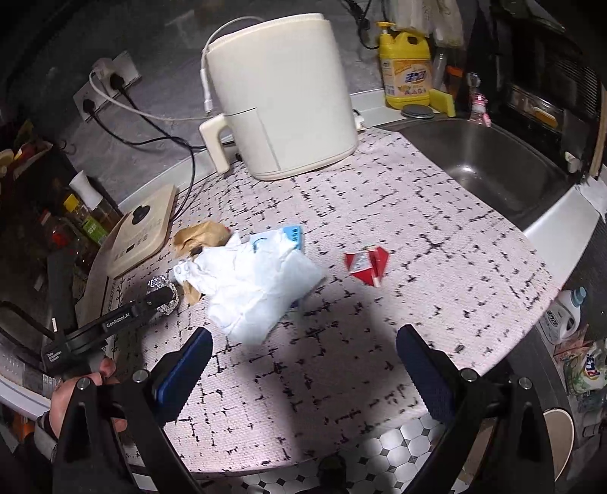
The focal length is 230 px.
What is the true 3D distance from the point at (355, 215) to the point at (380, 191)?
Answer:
About 5.9 centimeters.
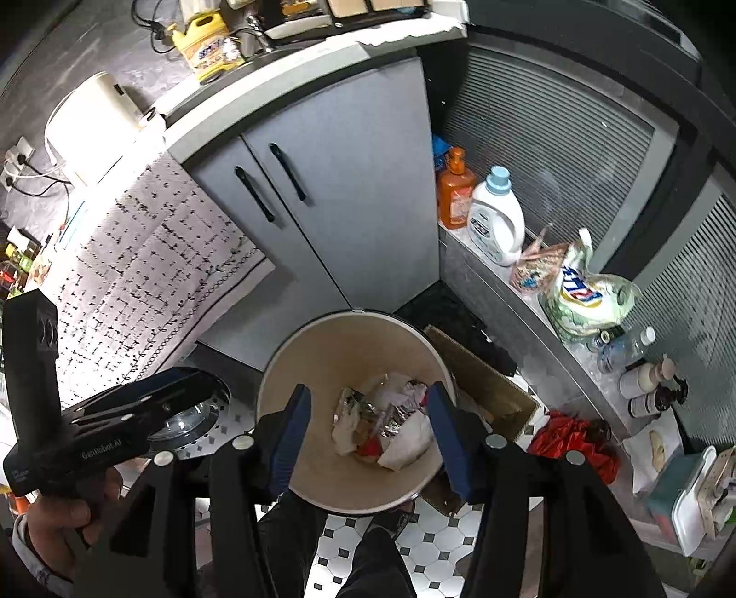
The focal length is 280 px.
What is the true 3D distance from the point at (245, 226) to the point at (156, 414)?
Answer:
About 38.1 centimeters.
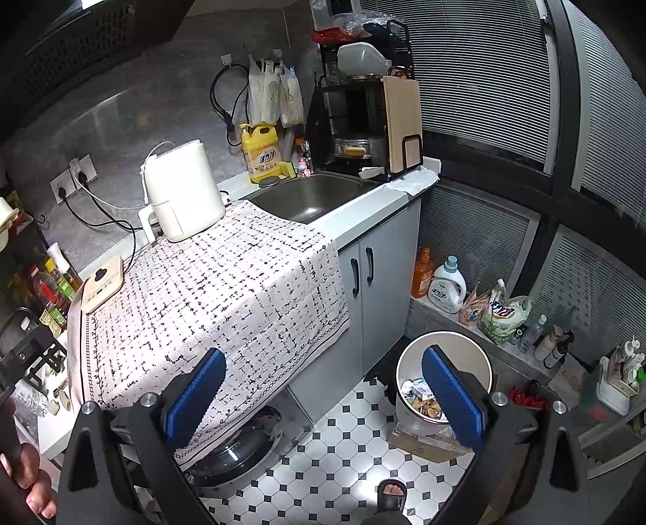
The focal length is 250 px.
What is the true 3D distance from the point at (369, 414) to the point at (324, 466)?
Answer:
About 34.0 centimeters.
